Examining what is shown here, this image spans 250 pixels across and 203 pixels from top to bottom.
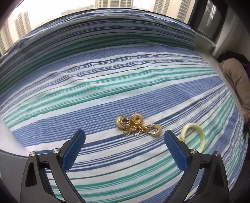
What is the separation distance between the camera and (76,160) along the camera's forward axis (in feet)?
0.426

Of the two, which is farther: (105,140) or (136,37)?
(136,37)

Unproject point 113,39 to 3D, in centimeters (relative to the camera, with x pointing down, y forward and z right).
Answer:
(-22.7, 29.0, -3.8)

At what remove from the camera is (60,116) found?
0.163 meters

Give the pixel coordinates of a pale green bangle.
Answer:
(193, 135)

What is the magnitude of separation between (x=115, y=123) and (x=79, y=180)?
127mm

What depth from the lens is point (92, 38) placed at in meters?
0.260

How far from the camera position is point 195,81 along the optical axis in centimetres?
25.6

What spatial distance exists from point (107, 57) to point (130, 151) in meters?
0.252

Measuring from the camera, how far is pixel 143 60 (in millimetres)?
267

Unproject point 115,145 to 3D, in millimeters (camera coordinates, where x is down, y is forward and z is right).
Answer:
(70, 151, -15)

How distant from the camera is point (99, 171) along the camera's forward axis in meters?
0.126

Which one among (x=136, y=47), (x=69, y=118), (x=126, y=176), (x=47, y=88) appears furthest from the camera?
(x=136, y=47)

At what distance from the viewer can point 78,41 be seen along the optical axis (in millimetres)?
246

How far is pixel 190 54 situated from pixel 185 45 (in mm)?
69

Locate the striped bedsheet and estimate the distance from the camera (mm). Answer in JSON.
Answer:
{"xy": [93, 87], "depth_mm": 203}

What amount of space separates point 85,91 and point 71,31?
0.223 metres

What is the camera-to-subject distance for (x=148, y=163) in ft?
0.455

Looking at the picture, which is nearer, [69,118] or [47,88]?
[69,118]
